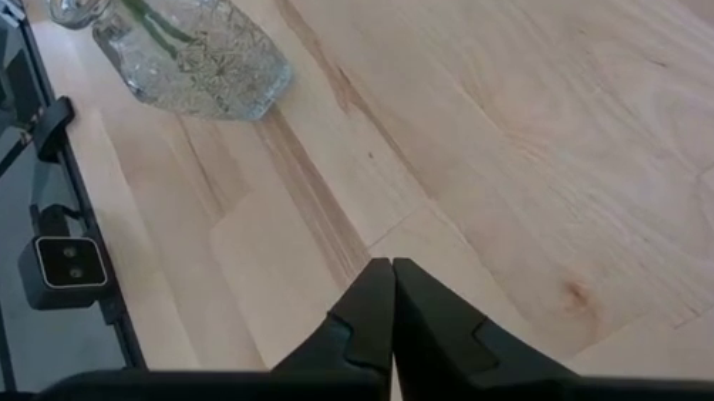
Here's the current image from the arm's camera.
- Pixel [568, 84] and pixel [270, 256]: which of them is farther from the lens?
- That would be pixel [270, 256].
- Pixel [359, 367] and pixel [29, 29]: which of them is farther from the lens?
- That would be pixel [29, 29].
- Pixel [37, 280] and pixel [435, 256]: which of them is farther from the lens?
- That would be pixel [37, 280].
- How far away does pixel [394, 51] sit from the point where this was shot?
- It's 267 mm away.
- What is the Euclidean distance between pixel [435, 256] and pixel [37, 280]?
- Just about 265 mm.
